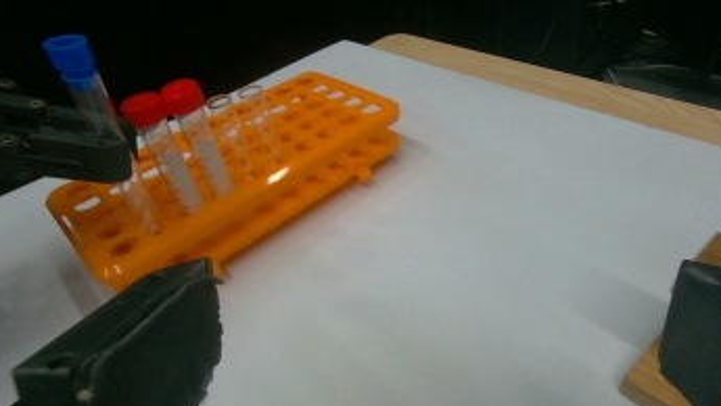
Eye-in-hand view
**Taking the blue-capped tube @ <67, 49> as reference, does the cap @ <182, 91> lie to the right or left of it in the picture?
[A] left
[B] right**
[B]

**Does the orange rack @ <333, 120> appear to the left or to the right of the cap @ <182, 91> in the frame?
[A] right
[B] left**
[A]

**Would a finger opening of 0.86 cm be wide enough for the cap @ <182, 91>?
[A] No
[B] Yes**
[A]

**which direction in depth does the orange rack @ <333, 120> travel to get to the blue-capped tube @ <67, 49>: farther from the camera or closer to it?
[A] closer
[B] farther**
[A]

